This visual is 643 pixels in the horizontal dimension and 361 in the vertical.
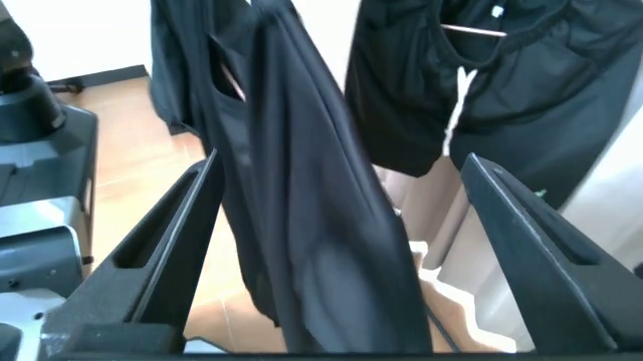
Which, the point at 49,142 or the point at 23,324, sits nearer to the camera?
the point at 23,324

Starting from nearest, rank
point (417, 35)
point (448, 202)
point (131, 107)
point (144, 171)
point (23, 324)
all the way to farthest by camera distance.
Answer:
point (23, 324) → point (417, 35) → point (448, 202) → point (144, 171) → point (131, 107)

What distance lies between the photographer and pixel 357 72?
62.5 cm

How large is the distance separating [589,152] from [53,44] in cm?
262.3

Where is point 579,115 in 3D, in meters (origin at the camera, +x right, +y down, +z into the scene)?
(0.443, -0.109, 0.533)

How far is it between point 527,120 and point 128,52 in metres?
2.38

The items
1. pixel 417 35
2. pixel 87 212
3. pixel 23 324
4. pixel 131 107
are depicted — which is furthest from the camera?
pixel 131 107

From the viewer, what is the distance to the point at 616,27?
459mm

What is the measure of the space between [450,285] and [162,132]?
1.69 meters

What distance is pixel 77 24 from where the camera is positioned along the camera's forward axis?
1.92m

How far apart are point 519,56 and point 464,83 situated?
0.09 metres

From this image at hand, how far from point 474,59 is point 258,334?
3.432ft

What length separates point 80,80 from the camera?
213.6cm

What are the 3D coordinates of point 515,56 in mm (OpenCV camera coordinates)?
(316, -197, 503)

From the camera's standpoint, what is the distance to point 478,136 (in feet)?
2.01

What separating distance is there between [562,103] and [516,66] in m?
0.11

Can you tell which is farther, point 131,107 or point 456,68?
point 131,107

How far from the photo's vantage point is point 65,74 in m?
2.08

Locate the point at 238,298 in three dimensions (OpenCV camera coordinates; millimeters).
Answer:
(-292, 440, 1196)

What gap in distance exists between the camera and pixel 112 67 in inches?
84.69

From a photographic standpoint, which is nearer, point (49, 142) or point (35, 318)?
point (35, 318)

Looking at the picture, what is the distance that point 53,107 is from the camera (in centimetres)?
47.4

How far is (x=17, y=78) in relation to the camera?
423 millimetres
